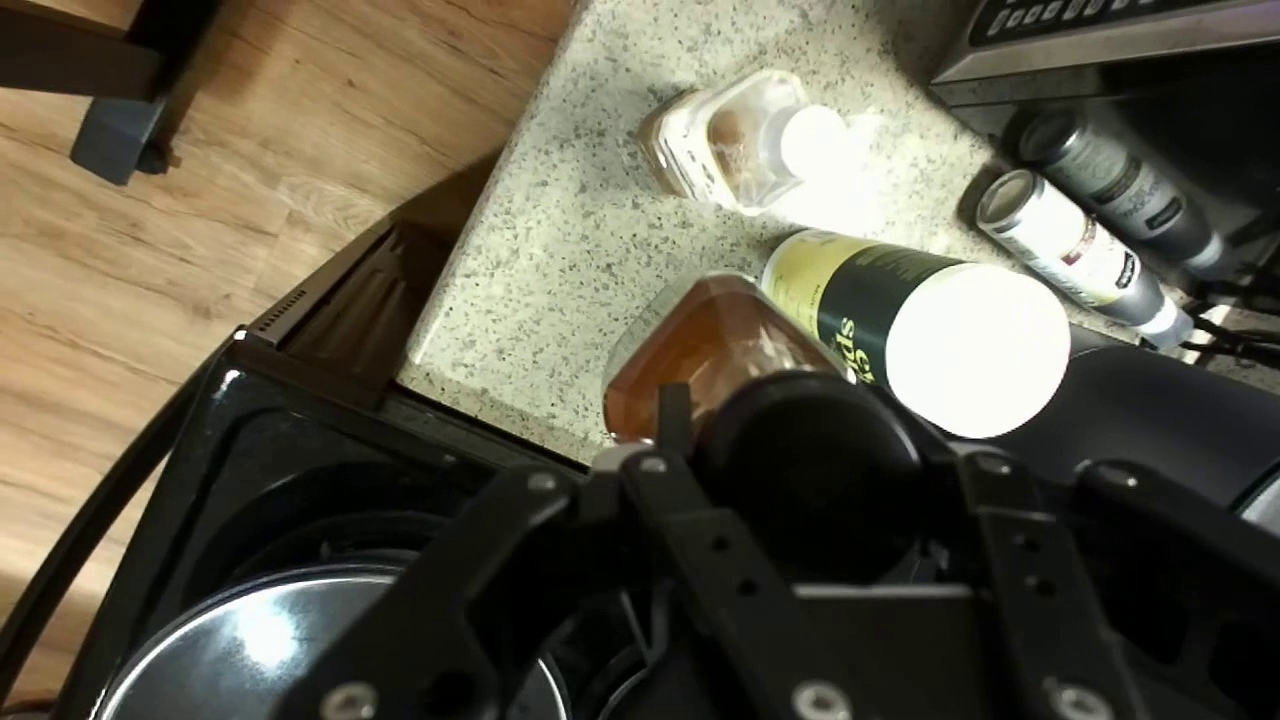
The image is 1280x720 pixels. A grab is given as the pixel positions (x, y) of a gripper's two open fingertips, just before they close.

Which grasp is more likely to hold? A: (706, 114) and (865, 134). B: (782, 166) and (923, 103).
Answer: A

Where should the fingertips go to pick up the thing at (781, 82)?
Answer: [[724, 218], [822, 64]]

